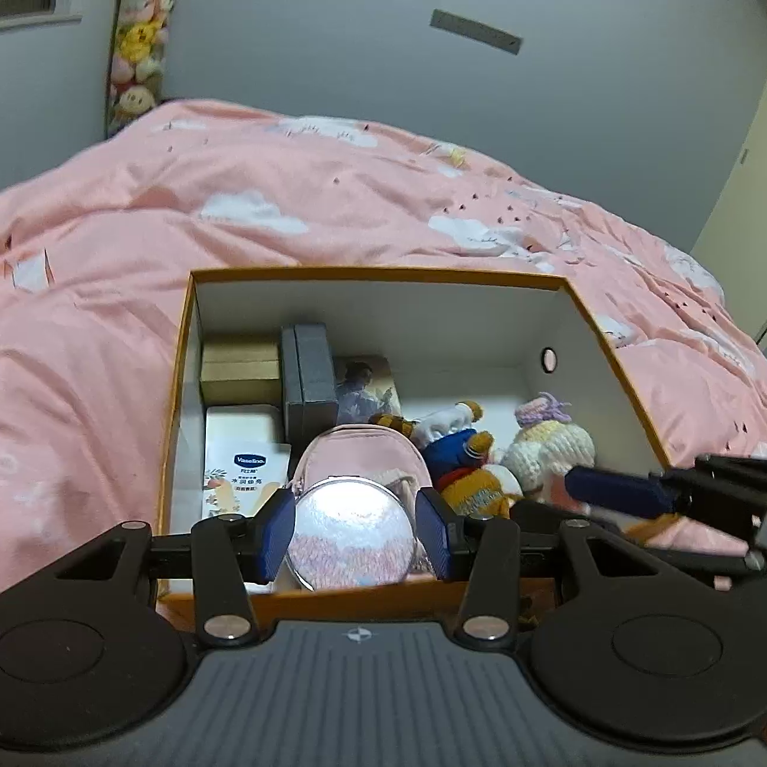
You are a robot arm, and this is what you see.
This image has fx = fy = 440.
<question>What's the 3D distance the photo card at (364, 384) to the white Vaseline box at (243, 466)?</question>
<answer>approximately 4.7 in</answer>
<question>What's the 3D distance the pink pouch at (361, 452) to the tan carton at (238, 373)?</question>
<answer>approximately 4.0 in</answer>
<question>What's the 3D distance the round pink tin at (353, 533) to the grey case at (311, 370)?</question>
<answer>approximately 4.5 in</answer>
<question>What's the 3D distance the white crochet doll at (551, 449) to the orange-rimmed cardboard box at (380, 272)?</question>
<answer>approximately 6.6 in</answer>
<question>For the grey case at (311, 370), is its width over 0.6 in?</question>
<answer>yes</answer>
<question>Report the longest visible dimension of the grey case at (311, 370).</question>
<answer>approximately 3.3 in</answer>
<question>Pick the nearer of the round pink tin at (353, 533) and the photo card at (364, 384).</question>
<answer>the round pink tin</answer>
